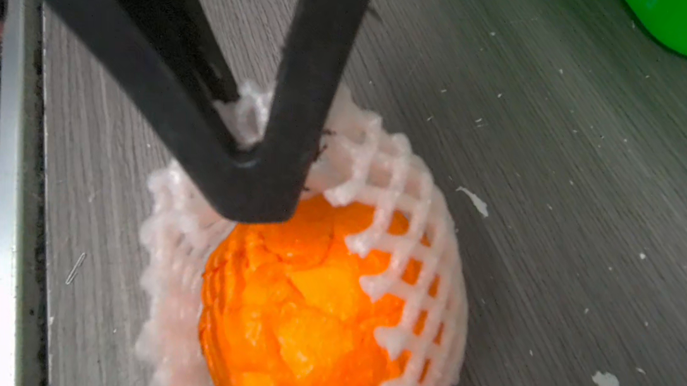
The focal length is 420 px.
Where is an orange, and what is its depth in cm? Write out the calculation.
Pixel: (296, 359)
Endpoints: (213, 378), (402, 311)
Apparent size = sqrt((402 - 213)^2 + (378 - 311)^2) = 201 px
True size: about 4.8 cm
Distance = focal length * true size / apparent size = 420 * 4.8 / 201 = 10.0 cm
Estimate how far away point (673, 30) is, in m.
0.19
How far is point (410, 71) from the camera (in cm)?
20.8
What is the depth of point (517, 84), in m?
0.20
